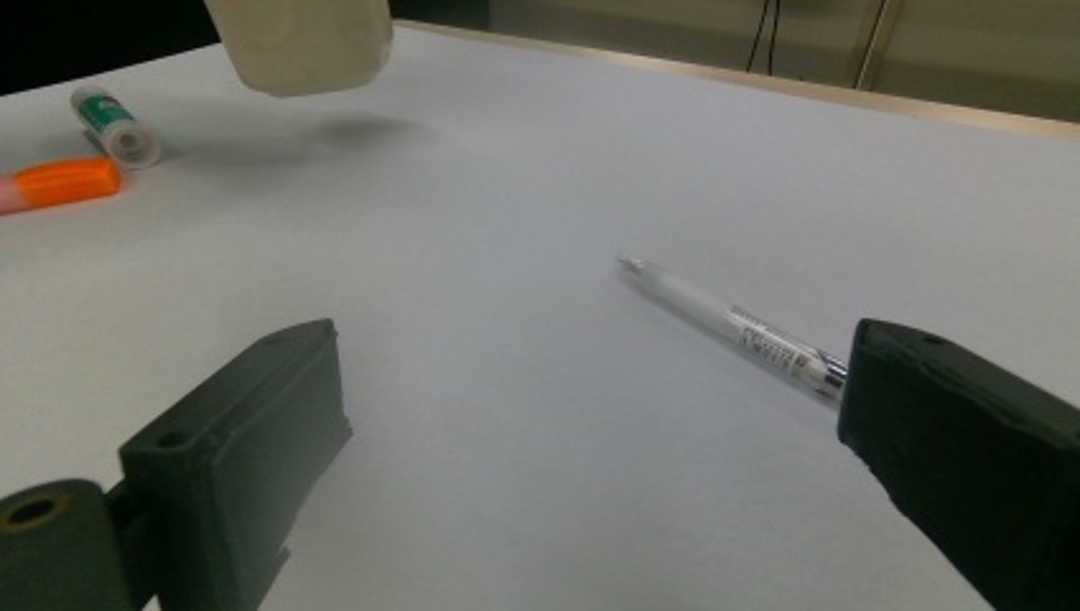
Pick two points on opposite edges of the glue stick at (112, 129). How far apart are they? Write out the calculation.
Actual span ≈ 2.4 cm
Endpoints: (99, 144), (129, 113)
Span in the image = √((129 − 99)² + (144 − 113)²) = 43 px
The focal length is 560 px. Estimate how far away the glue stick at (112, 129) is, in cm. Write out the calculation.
Distance from the camera = focal length × actual span ÷ span in the image = 560 × 2.4 ÷ 43 = 31.3 cm
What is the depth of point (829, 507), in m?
0.147
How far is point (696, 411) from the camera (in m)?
0.173
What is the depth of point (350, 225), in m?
0.265
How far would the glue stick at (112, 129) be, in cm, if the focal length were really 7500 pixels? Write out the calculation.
Distance from the camera = focal length × actual span ÷ span in the image = 7500 × 2.4 ÷ 43 = 418.6 cm
